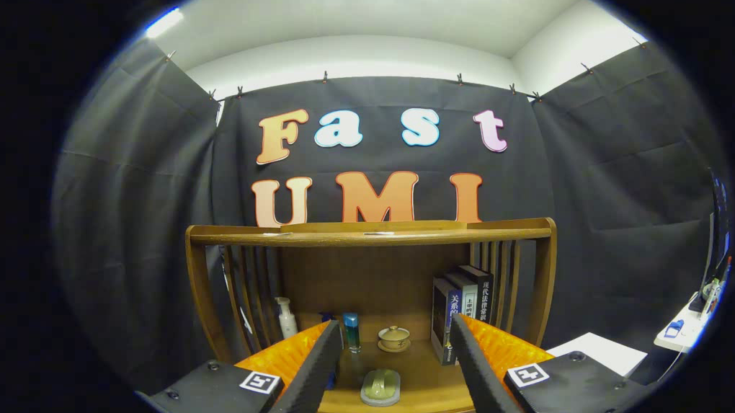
The image puts the white bottle at pixel x=287, y=318 at a depth of 50.5 cm.
The image puts the pale green oval dish at pixel x=380, y=388 at a depth of 30.2 cm.
The image puts the countertop at pixel x=421, y=389 at a depth of 32.4 cm.
